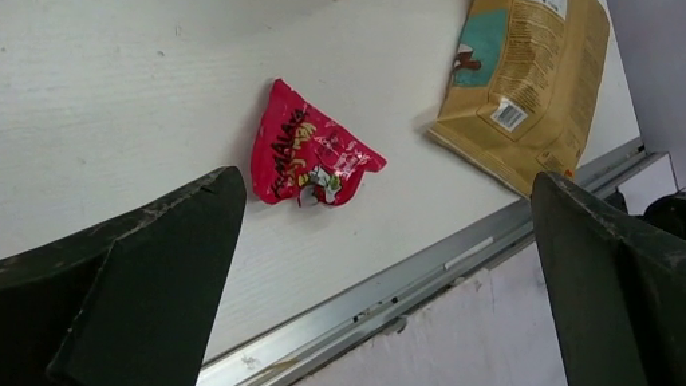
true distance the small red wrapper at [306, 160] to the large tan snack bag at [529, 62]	23.1 cm
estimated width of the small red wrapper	7.9 cm
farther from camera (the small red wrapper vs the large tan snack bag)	the large tan snack bag
